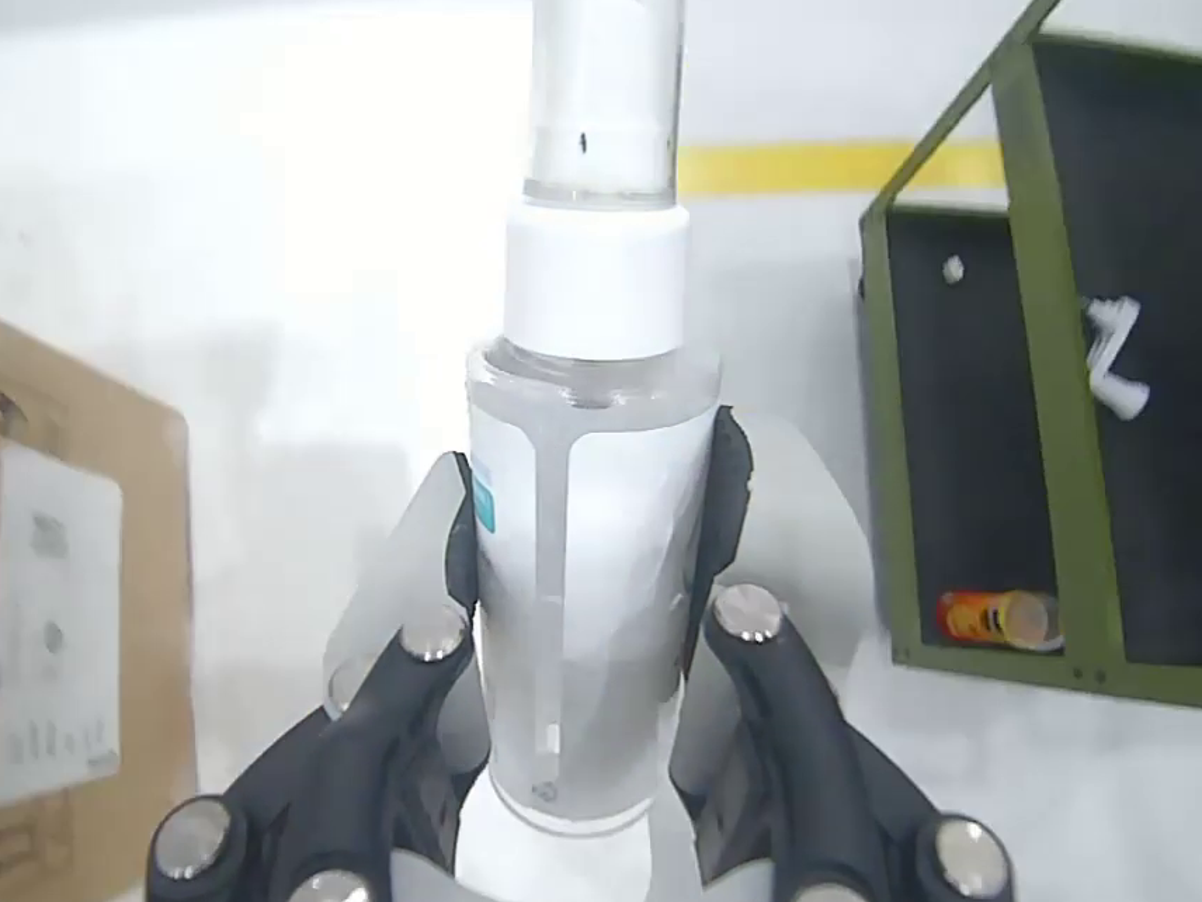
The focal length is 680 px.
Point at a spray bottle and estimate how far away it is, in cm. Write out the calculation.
Location: (594, 409)
Edge pixels: (468, 391), (718, 391)
Span in pixels = 718 - 468 = 250 px
True span ≈ 3.7 cm
Depth = focal length × true span / span in pixels = 680 × 3.7 / 250 = 10.1 cm
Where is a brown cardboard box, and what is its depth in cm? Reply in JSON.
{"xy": [20, 635], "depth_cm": 23.6}
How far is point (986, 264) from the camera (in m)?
0.97
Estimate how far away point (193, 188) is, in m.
0.41
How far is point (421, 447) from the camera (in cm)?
39.3
